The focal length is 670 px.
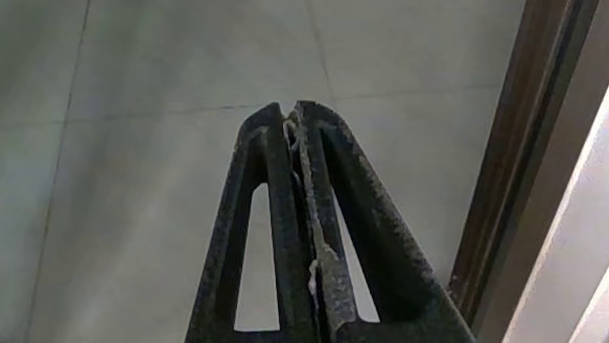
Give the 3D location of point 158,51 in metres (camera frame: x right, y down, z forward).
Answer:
(-0.384, -0.310, 1.701)

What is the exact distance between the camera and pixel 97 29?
5.757ft

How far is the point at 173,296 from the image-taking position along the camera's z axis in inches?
47.56

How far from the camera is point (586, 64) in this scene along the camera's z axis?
0.59 m

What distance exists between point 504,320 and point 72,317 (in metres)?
0.74

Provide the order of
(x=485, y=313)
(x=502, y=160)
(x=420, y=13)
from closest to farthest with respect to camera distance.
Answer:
(x=502, y=160)
(x=485, y=313)
(x=420, y=13)

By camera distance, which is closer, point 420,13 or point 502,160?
point 502,160

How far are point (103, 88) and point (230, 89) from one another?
311mm

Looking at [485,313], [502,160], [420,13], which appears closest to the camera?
[502,160]

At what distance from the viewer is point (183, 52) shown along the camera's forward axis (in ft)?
5.57

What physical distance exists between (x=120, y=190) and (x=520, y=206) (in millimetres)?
887

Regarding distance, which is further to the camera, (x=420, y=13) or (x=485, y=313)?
(x=420, y=13)

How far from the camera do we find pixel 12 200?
1.35 m

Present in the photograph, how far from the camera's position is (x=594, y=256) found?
64.2cm

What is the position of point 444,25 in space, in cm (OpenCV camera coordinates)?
(36.0, -38.4, 178.8)

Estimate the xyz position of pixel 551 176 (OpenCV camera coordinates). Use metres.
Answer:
(0.235, 0.004, 0.674)

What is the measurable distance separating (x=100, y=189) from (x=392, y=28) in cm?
86.9

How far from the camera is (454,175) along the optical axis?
142.7cm

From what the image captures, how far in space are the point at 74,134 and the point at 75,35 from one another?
0.39 metres

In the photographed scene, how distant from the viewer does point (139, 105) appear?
156.5cm

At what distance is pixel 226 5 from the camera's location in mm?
1844

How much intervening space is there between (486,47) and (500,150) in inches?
41.41
